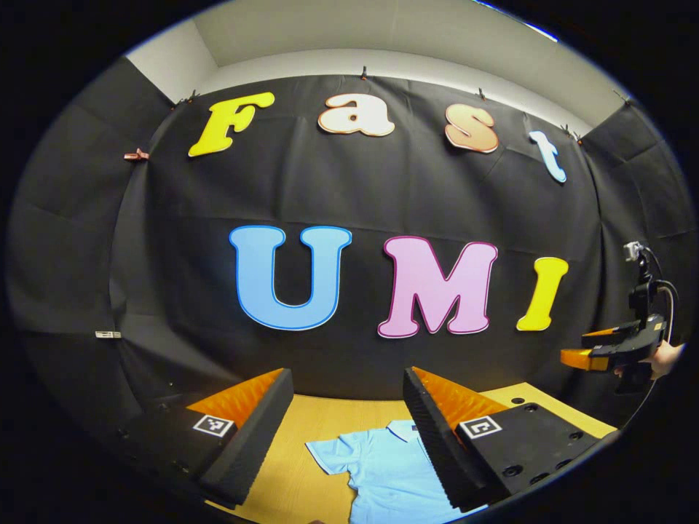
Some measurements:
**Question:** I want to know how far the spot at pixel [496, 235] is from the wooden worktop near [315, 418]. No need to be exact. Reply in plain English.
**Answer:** Looks like 86 cm.

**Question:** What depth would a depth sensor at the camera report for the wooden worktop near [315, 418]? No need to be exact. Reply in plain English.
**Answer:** 57 cm.

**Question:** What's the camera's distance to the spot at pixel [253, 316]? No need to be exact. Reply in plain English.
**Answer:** 60 cm or so.

